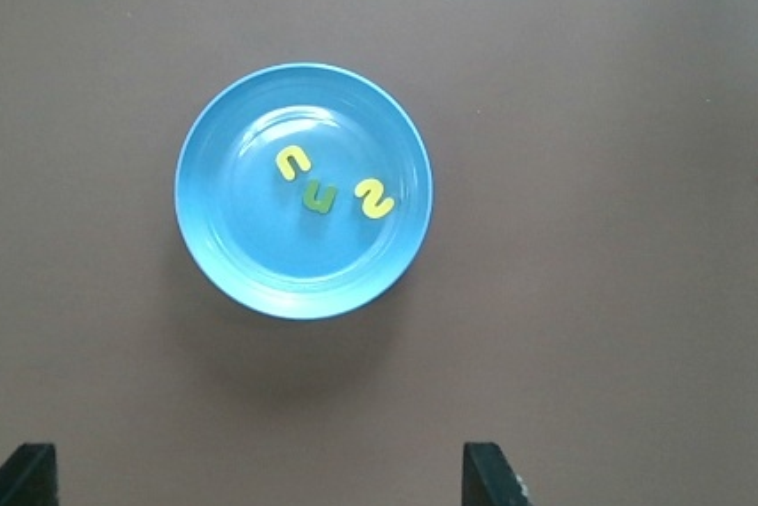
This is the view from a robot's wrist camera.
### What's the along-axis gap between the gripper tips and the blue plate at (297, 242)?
Something like 15.2 in.

